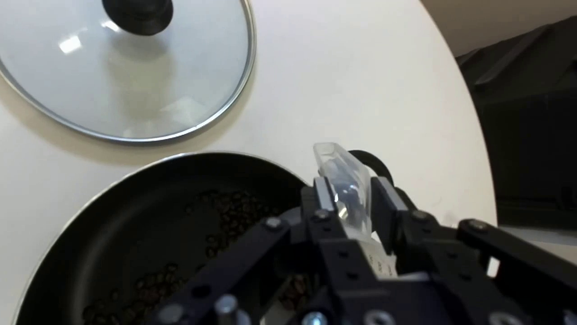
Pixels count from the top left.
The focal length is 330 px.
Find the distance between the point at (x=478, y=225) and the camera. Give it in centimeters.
roughly 12.0 centimeters
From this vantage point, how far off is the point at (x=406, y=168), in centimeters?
roughly 47.4 centimeters
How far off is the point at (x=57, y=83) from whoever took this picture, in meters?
roughly 0.294 meters
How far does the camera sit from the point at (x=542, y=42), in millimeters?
roughly 895 millimeters
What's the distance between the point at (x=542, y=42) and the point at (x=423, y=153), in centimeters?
roughly 70.5 centimeters
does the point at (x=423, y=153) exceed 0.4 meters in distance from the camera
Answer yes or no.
yes
